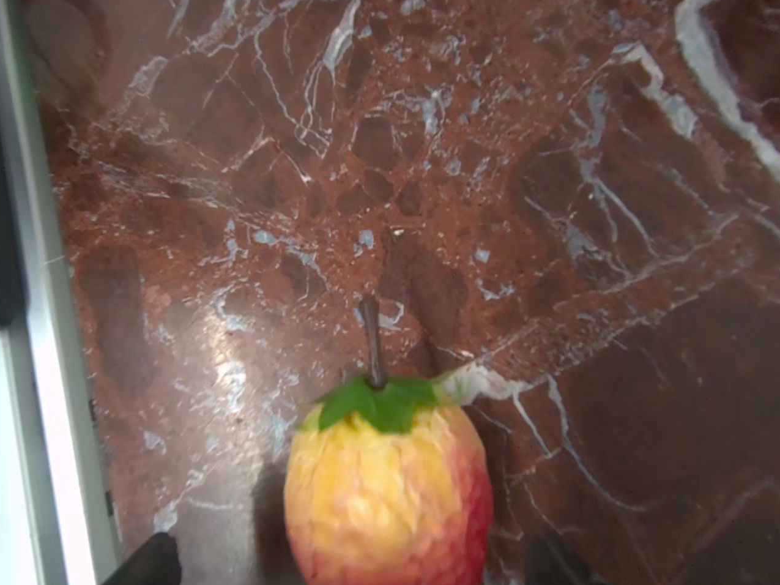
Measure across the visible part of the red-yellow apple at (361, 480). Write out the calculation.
True span ≈ 4.5 cm
Endpoints: (287, 470), (491, 498)
Apparent span = √((491 − 287)² + (498 − 470)²) = 206 px
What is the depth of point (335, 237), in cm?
14.1
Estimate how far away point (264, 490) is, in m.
0.131
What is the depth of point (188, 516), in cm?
13.2
